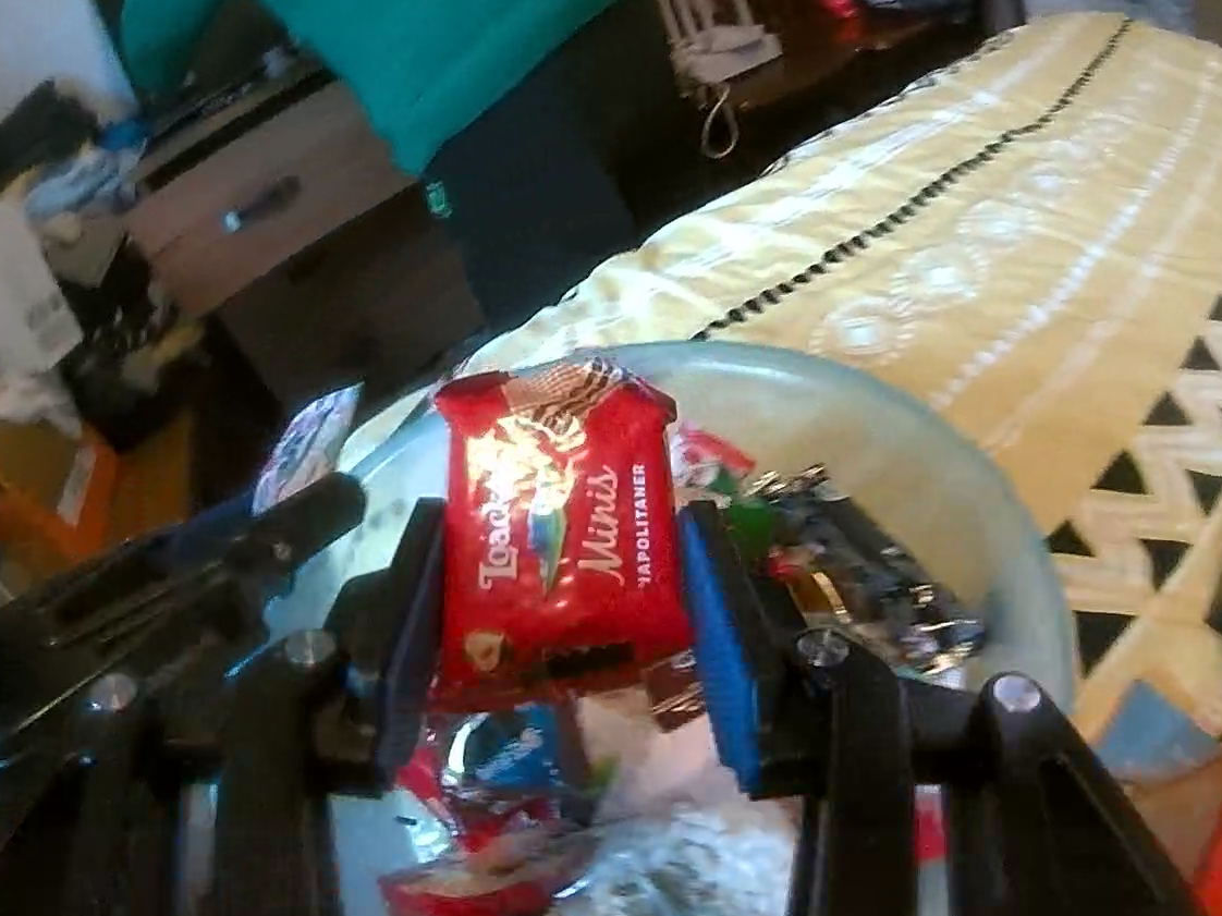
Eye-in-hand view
1. Jaw opening for the red wafer pack located at column 563, row 595?
I'd put it at 40mm.
2. How far off is the red wafer pack located at column 563, row 595 from the yellow patterned bedspread located at column 1108, row 241?
It comes to 605mm.
